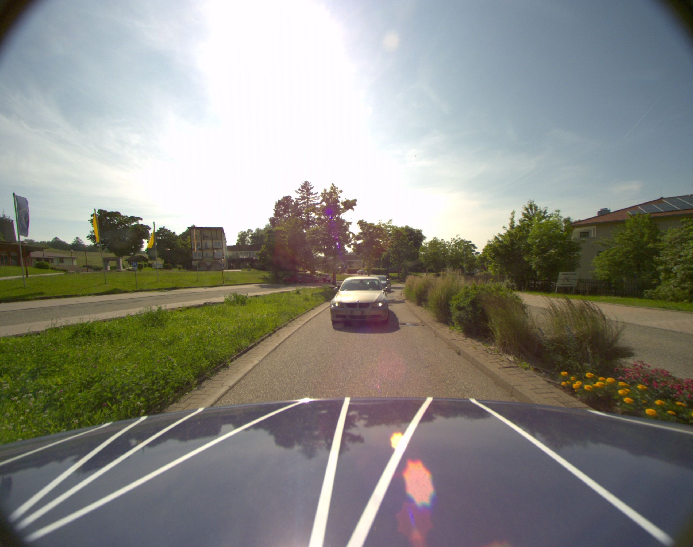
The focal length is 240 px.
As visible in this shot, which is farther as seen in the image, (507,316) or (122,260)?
(122,260)

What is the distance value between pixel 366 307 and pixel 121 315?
1082 cm

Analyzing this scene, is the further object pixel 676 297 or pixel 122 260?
pixel 122 260

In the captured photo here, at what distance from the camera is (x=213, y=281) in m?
34.7

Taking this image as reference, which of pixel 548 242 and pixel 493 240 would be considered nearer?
pixel 548 242

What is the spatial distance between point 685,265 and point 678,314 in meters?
1.93

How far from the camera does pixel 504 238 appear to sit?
17.2 metres

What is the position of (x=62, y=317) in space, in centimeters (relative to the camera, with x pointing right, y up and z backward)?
(-1248, -182, -1063)

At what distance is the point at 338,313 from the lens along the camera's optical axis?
7.02m

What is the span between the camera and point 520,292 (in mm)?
16338

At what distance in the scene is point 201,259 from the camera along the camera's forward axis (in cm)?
6954

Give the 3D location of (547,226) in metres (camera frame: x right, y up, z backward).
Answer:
(12.53, 3.10, -15.25)

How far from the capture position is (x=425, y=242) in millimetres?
66001

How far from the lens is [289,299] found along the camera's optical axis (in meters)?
12.3

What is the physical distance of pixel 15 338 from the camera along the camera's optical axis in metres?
6.54

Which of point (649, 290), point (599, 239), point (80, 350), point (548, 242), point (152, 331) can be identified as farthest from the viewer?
point (599, 239)

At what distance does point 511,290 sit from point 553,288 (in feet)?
7.35

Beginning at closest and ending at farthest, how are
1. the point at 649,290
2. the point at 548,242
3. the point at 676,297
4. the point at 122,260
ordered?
the point at 676,297, the point at 649,290, the point at 548,242, the point at 122,260

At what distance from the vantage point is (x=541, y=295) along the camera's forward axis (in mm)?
13930

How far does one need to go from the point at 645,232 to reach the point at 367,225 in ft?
88.5

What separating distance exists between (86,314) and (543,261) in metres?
24.3

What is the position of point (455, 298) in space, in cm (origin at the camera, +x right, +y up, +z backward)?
(284, -58, -640)

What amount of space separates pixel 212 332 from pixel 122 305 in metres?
13.5
